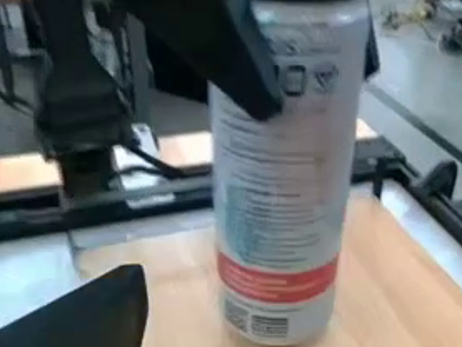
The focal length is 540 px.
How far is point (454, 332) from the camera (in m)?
0.277
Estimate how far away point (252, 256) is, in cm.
23.2
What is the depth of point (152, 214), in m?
0.587
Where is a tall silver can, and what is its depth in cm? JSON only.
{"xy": [287, 155], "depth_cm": 20.2}
